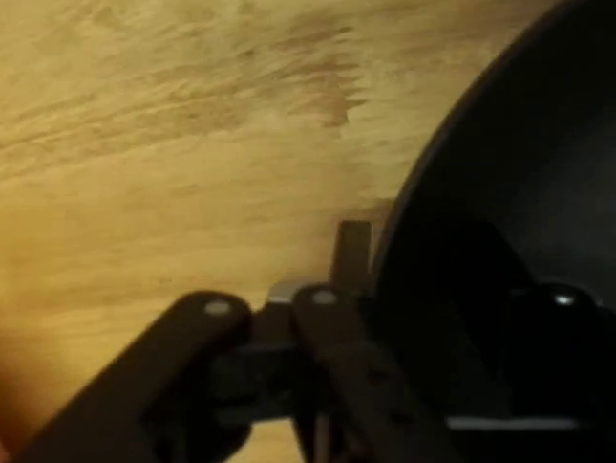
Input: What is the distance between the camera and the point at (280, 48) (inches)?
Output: 7 in
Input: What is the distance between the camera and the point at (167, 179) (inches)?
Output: 8 in
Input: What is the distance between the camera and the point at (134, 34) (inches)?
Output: 8 in
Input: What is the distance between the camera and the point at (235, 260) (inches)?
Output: 8 in
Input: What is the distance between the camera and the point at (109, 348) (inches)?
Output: 9 in
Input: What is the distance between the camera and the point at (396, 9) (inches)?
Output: 7 in
